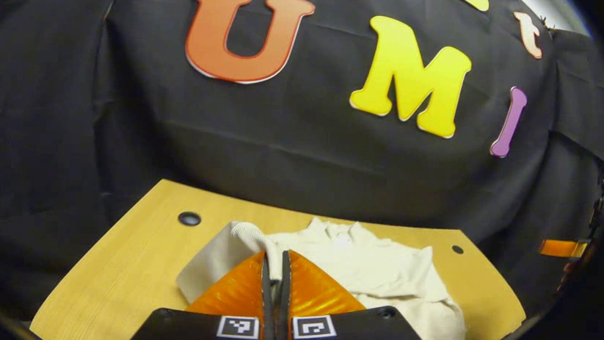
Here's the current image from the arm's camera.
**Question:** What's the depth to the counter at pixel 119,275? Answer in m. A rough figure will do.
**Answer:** 0.25 m

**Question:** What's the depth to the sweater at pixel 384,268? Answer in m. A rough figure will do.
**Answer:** 0.44 m

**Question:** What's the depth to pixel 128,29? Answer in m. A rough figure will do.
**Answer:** 0.37 m

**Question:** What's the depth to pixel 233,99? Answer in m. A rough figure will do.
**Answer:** 0.51 m

